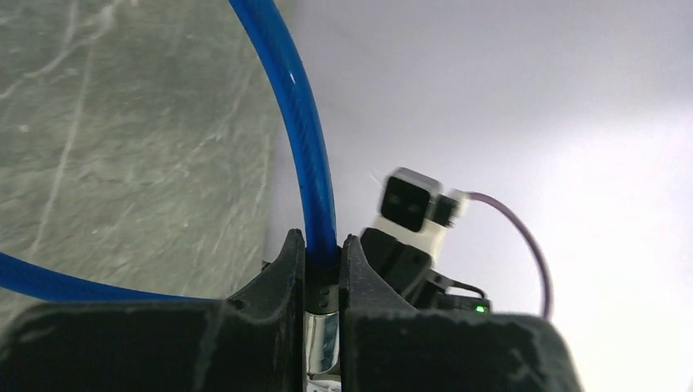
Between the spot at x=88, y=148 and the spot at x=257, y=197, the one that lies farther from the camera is the spot at x=257, y=197.
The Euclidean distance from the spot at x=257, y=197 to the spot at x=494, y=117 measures 45.1 cm.
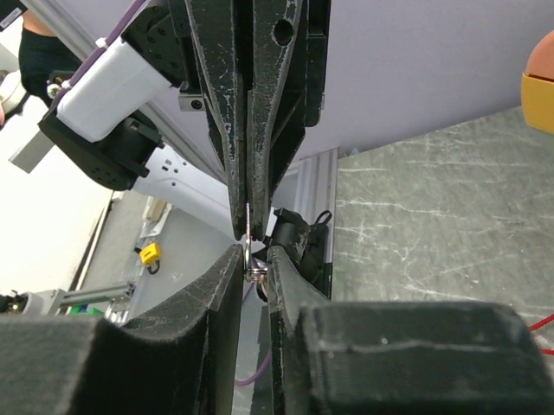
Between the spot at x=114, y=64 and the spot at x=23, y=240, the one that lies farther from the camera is the spot at x=23, y=240.
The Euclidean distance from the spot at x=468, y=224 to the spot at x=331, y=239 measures 22.4 cm.
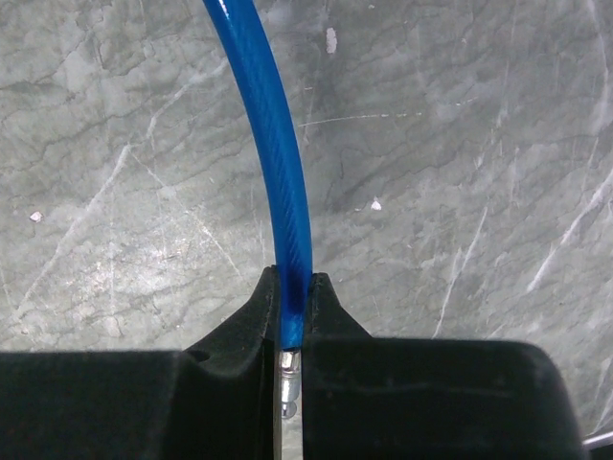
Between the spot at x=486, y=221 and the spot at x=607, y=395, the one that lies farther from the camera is the spot at x=607, y=395.
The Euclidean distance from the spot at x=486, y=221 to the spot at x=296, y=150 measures 11.2 cm.
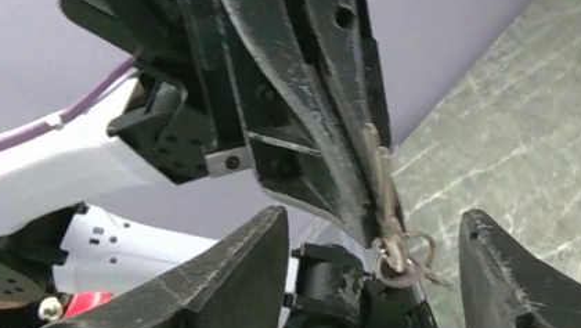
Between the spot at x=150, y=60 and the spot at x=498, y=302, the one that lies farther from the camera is the spot at x=150, y=60.
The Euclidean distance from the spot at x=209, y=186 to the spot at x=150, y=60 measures 53.1 cm.
